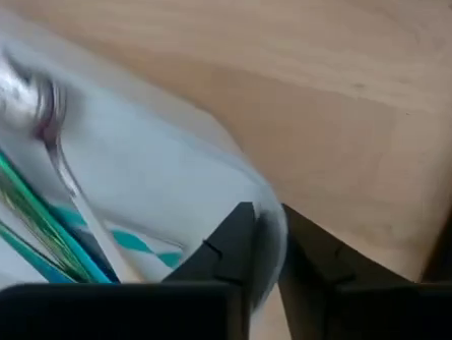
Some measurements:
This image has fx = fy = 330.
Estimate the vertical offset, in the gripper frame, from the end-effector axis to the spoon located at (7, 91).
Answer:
Up by 3.4 cm.
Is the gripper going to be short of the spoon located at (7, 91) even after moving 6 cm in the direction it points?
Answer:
No
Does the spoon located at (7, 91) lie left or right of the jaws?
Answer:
Left.
